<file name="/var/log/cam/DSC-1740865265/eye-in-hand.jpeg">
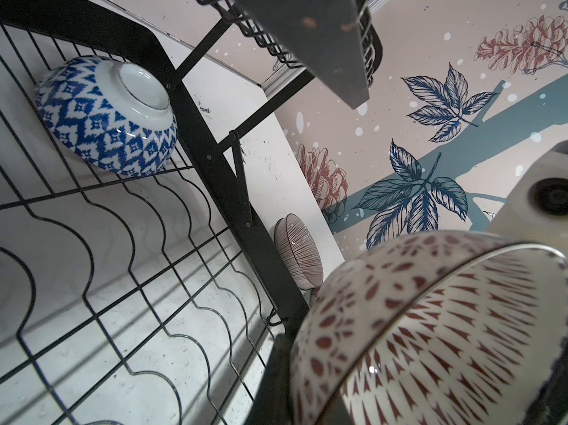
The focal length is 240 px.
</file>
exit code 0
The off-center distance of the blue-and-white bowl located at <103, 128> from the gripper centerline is 157 mm to the left.
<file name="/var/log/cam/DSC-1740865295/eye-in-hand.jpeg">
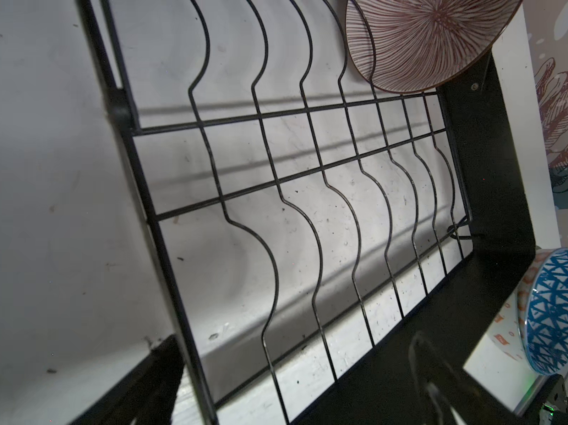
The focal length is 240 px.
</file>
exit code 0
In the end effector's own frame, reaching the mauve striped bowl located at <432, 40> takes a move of 114 mm to the right, 114 mm up and 168 mm forward.
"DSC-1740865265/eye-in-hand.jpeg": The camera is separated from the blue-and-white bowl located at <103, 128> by 198 mm.
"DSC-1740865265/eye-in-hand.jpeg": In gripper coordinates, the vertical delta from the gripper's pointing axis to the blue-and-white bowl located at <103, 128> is 53 mm up.
